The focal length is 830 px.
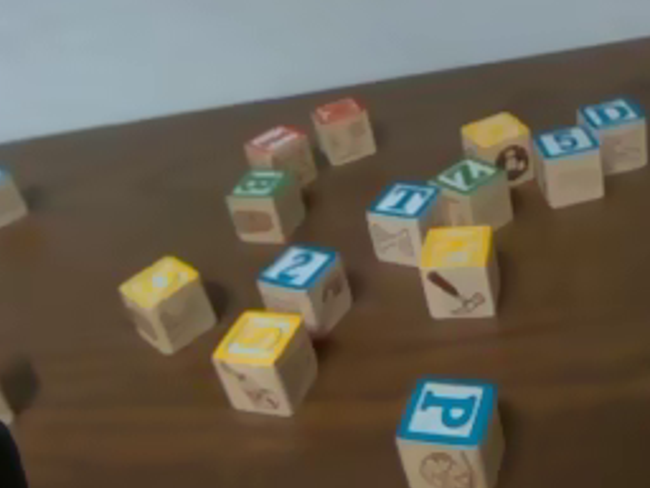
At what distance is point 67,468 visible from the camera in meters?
0.363

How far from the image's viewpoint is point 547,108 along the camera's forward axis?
0.519 meters

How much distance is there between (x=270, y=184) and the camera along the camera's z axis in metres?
0.456

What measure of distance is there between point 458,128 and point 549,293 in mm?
180

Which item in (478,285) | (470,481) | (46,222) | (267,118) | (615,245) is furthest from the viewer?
(267,118)

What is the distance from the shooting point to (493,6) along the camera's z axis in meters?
0.569

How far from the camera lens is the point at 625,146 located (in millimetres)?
427

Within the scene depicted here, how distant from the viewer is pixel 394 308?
1.289 feet

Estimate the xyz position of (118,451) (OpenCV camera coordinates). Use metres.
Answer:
(-0.084, 0.086, 0.363)

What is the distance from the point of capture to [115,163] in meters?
0.603

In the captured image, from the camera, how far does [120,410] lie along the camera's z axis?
38.4 cm

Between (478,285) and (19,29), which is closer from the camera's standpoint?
(478,285)

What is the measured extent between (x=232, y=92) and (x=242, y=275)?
23.1cm

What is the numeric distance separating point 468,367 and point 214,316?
13.4 cm

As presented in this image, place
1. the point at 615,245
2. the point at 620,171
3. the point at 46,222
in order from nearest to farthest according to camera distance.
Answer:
the point at 615,245 < the point at 620,171 < the point at 46,222

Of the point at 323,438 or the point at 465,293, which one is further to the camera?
the point at 465,293

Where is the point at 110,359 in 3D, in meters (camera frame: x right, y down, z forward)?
(-0.101, 0.055, 0.418)

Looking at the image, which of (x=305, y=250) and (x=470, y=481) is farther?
(x=305, y=250)

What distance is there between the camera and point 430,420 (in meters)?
0.290

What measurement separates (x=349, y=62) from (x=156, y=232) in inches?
7.86

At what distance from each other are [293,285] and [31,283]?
7.58 inches

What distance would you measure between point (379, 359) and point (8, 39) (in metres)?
0.423

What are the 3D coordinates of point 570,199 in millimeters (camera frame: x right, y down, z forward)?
(130, -23, 424)
